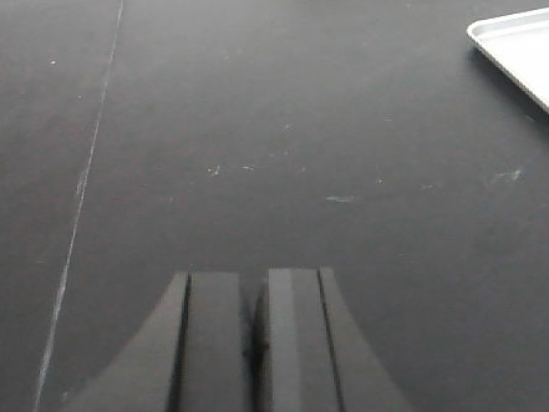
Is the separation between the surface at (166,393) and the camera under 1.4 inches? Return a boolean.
false
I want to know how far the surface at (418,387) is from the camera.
9.6 inches
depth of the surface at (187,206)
13.4 inches
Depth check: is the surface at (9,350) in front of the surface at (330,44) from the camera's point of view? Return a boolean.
true
